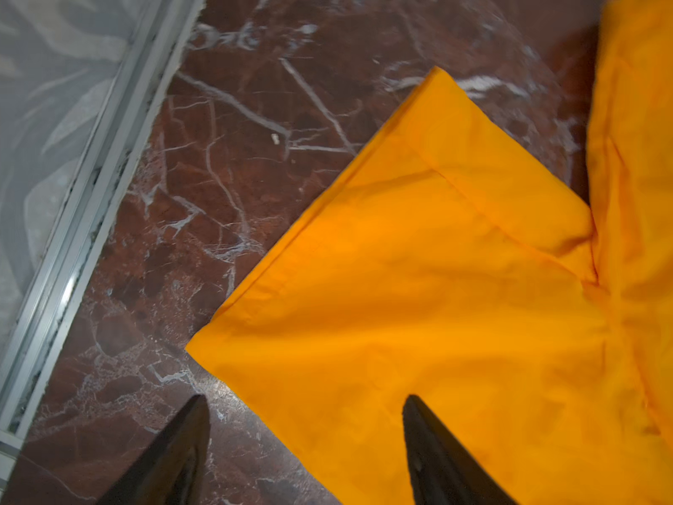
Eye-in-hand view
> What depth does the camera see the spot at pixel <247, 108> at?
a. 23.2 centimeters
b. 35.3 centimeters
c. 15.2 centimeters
a
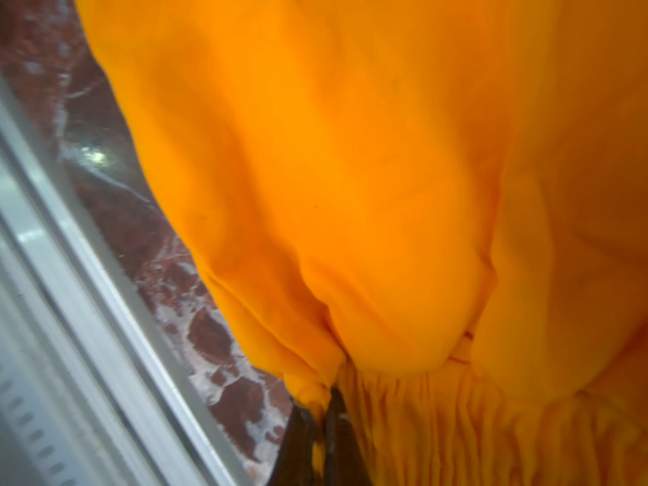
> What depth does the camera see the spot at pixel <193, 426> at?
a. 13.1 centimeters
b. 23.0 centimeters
a
